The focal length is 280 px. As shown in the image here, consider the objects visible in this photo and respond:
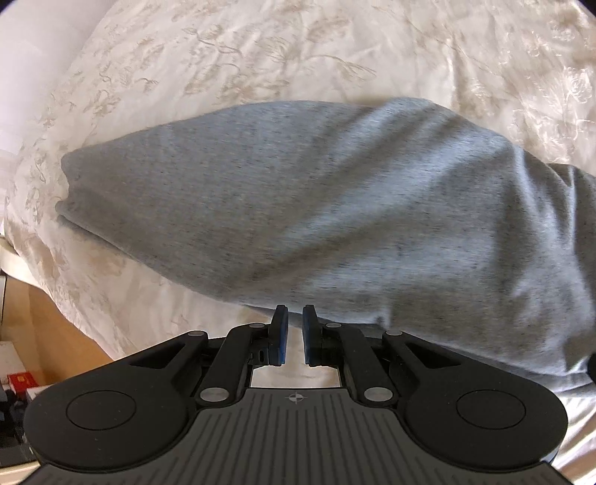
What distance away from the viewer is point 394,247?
7.37 inches

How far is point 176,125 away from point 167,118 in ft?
0.121

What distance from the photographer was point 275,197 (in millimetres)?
230

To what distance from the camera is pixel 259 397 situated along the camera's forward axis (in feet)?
0.197

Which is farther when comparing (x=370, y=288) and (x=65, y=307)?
(x=65, y=307)

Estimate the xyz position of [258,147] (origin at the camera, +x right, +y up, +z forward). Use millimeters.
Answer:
(-37, 96, 243)

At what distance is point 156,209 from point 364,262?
223mm

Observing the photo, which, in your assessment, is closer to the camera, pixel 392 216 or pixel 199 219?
pixel 392 216

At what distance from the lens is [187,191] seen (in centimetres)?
26.6

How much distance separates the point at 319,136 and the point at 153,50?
1.283ft

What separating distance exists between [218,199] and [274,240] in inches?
2.94

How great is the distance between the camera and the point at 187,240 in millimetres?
249

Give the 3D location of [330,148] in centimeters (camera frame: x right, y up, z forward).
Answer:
(2.7, 8.5, 22.0)

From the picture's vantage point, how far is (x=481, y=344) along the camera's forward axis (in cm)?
15.9

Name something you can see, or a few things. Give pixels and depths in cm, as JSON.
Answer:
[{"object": "cream flowered bedspread", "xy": [298, 48], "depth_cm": 25.9}]

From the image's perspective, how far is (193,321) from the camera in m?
0.252

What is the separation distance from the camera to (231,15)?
12.05 inches

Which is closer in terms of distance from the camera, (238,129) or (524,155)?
(524,155)
